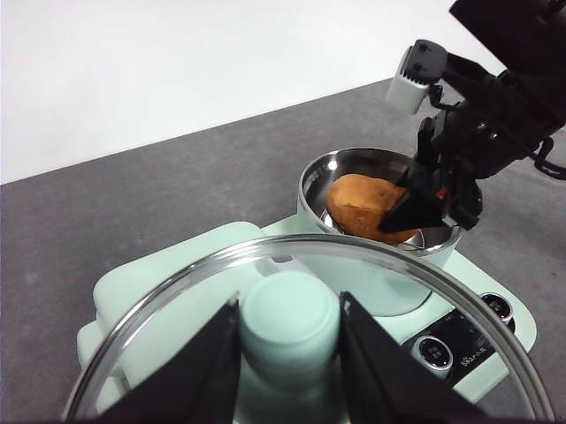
Q: how far away is pixel (141,266) from pixel (11,268)
Report lengths in cm.
A: 20.9
Q: Distance from camera to pixel (145,14) minus distance to pixel (141,266): what is it? Report lengths in cm.
A: 18.7
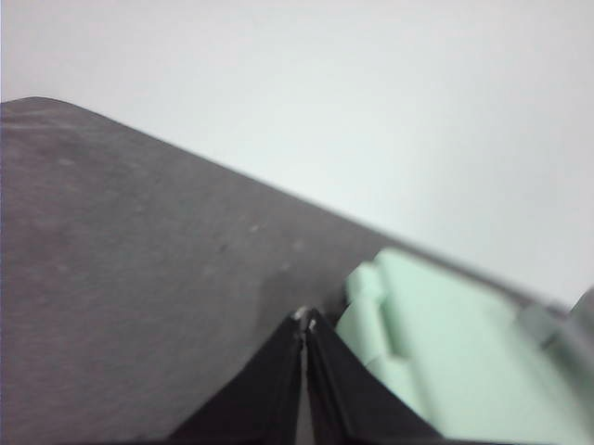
Q: how far away is pixel (366,169) from pixel (126,356)
Report lengths in cm.
A: 53.0
Q: Distance from camera to pixel (100,141) minus distance to pixel (126,356): what is it? Report lengths in cm.
A: 31.2
